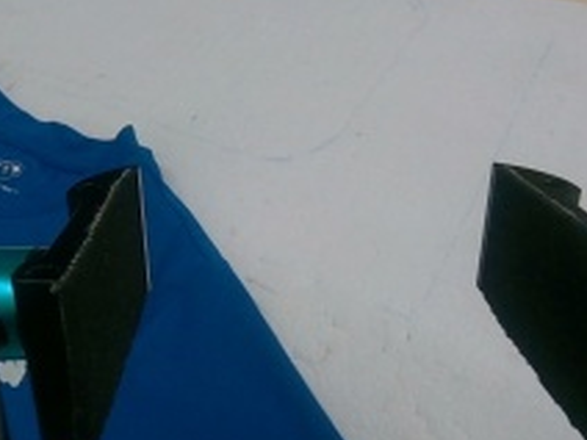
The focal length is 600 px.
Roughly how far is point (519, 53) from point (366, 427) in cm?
23.0

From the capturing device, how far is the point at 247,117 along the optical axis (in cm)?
31.2

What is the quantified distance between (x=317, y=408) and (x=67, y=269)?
141 millimetres

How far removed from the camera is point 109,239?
3.48 inches

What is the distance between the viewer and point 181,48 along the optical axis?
1.190 feet

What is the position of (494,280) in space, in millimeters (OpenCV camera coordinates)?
(33, 10, 102)

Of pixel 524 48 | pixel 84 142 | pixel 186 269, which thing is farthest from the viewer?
pixel 524 48

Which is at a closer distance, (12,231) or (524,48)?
(12,231)

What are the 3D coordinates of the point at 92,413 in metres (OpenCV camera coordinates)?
(-0.027, 0.026, 0.079)

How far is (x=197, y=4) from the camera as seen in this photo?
0.399m

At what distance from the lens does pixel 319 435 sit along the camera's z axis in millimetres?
192

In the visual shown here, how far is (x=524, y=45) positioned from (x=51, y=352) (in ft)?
1.082

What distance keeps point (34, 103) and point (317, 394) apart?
23.8 centimetres

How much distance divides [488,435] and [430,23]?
0.249 m

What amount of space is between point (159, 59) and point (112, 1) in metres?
0.093

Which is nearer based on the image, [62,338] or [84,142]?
[62,338]

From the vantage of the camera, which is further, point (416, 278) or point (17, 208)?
point (17, 208)

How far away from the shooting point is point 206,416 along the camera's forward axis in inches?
7.87

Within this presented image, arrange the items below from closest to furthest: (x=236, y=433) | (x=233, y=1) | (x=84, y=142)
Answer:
1. (x=236, y=433)
2. (x=84, y=142)
3. (x=233, y=1)

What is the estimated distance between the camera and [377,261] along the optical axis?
0.802 ft

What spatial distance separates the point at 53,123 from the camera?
31.3cm

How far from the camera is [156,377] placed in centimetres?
20.9

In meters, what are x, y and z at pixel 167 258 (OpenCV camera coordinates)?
(-0.051, 0.016, 0.240)
